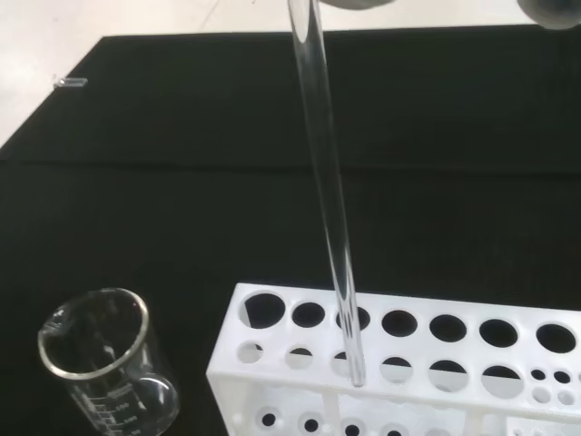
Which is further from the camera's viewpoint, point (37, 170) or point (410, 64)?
point (410, 64)

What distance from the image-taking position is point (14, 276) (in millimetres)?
529

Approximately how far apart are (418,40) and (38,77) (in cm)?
210.9

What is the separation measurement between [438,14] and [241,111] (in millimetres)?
1994

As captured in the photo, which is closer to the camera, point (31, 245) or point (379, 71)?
point (31, 245)

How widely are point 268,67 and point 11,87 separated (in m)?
2.020

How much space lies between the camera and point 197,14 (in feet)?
8.893

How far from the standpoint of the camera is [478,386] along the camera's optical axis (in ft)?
0.996

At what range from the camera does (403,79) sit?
719 millimetres

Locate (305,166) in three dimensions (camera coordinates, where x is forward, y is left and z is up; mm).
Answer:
(607, -13, 57)

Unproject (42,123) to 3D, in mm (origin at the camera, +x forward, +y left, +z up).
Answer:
(732, 328, 125)

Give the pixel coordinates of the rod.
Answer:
[327, 200]

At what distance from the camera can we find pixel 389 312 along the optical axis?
350 mm

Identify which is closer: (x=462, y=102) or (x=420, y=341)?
(x=420, y=341)

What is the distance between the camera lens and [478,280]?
1.538ft

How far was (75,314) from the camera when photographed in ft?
1.238

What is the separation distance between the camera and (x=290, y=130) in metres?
0.661

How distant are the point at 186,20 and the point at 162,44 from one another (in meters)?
1.960
